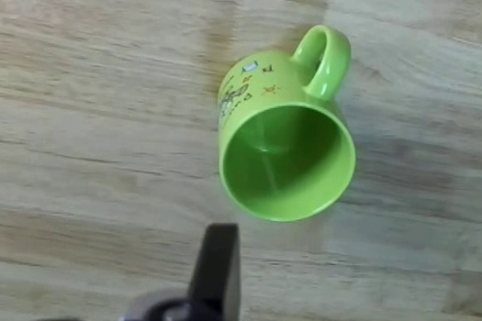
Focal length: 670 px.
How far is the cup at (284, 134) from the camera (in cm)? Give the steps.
Actual span: about 11.8 cm
Opposite edges: (281, 51), (289, 221)
Span in pixels = sqrt((289 - 281)^2 + (221 - 51)^2) = 170 px
Distance from the camera = focal length * actual span / span in pixels = 670 * 11.8 / 170 = 46.5 cm
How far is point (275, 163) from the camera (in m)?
0.50
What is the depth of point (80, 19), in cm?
45.4
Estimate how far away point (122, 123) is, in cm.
49.5
